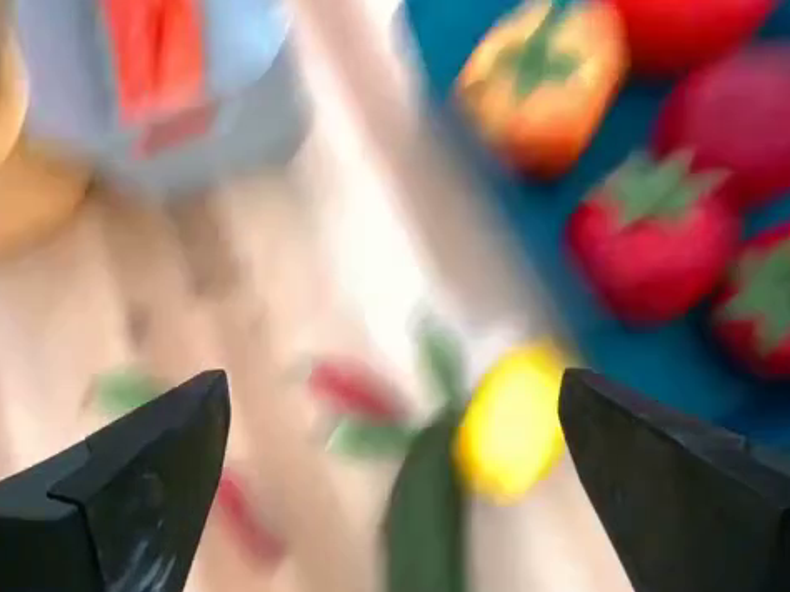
Shifting the lemon which way, right or left in the camera view, would widen the horizontal gap between it and the red tomato at column 755, row 110?
left
If the lemon drifted to the right in the image and the red tomato at column 755, row 110 didn't move, would the two get closer horizontally?
yes
Moving the yellow-orange pepper at column 544, row 72 the greatest distance sideways to touch a side border, which border, left or right, would it touch?
left
